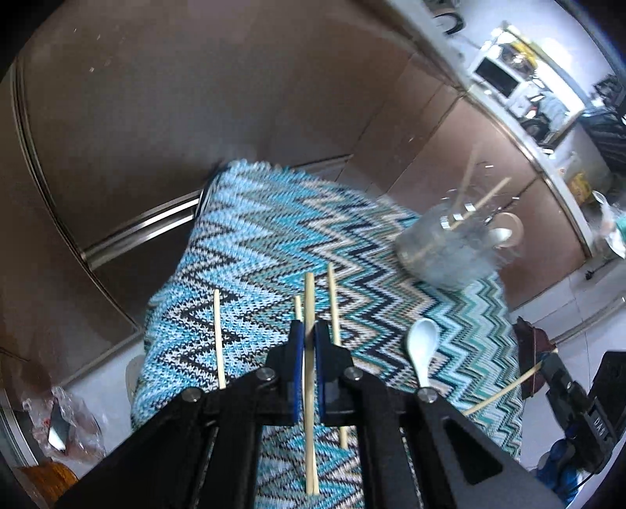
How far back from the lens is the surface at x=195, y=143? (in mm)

about 228 millimetres

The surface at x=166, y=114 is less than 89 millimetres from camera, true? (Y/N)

N

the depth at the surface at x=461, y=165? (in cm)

about 81.0 centimetres

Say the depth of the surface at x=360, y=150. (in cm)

about 54.5 centimetres

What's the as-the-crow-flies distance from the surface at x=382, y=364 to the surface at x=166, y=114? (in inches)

about 13.2 inches

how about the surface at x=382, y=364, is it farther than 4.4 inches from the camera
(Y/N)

Y

